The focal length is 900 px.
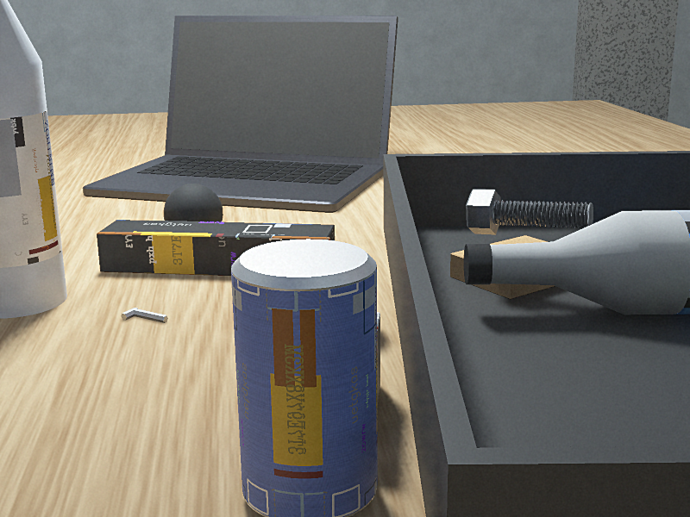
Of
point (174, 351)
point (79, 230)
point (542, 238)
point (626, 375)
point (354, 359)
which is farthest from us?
point (79, 230)

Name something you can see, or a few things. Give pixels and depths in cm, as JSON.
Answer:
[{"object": "laptop", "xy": [272, 112], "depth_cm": 120.4}, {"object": "bolt", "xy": [499, 212], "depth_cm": 69.6}]

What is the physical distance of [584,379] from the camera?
560 mm

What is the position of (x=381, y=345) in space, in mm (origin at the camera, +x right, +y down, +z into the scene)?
(25, 60, 622)

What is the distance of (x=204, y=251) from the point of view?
76.9 centimetres

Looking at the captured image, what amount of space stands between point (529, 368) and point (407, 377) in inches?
3.29

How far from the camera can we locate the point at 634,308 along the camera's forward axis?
2.105ft

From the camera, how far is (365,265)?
398 millimetres

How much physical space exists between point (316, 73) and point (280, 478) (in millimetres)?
851

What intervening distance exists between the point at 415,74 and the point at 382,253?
3.183 metres

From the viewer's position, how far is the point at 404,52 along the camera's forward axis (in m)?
3.860

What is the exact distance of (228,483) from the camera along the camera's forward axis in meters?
0.454

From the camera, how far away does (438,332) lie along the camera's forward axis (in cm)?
44.6

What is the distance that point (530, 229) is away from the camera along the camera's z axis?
89.2 cm

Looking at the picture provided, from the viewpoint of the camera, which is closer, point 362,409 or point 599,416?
point 362,409

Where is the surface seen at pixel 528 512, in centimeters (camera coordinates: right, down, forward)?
(6.7, 9.3, 33.0)

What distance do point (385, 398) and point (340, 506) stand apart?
136 millimetres

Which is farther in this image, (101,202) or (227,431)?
(101,202)
